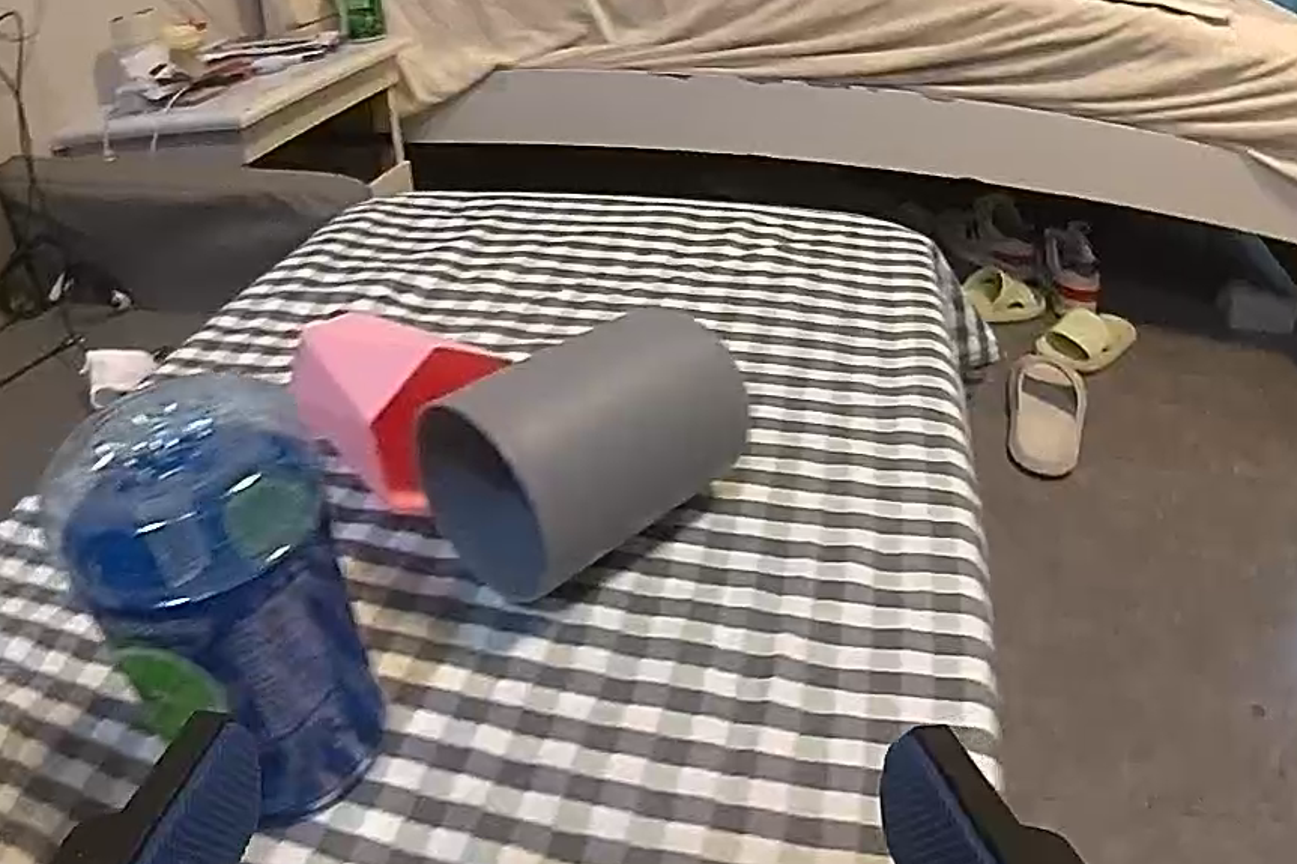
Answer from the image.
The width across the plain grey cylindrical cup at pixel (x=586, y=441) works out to 6.5 cm.
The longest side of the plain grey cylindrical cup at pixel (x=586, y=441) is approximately 11.6 cm.
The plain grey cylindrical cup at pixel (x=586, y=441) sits 27.8 cm from the camera.
